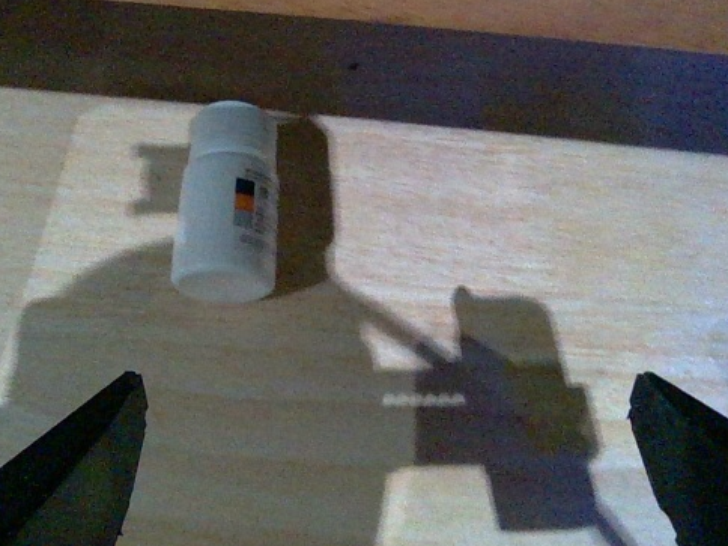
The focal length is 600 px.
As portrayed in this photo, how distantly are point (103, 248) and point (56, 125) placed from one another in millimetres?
53

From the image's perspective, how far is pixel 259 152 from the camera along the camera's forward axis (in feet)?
0.561

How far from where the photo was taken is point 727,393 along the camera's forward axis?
176 mm

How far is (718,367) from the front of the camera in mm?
179

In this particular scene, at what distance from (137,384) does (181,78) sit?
14.8 centimetres

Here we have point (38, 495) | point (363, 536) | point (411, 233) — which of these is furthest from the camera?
point (411, 233)

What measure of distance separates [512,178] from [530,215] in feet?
0.049

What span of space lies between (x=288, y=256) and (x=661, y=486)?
12.0cm

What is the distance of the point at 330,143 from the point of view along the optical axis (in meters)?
0.203

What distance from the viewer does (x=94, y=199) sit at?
0.192 meters

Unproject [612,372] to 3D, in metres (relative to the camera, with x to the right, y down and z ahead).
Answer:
(0.072, 0.029, 0.177)

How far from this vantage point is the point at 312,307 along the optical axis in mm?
180

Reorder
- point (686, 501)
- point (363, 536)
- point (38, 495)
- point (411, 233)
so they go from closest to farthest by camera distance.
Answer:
1. point (38, 495)
2. point (686, 501)
3. point (363, 536)
4. point (411, 233)

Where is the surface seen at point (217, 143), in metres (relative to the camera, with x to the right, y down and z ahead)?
(-0.042, -0.037, 0.168)

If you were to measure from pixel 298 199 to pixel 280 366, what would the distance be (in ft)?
0.181

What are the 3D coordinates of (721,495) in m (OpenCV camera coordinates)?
(0.049, 0.030, 0.084)

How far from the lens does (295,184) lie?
0.196 meters

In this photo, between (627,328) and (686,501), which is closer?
(686,501)

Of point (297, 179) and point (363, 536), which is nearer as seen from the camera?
point (363, 536)

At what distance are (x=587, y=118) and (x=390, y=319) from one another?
104 mm

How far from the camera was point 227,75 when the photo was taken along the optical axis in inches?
8.40

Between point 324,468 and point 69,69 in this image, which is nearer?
point 324,468

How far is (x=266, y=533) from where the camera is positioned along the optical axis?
0.155m
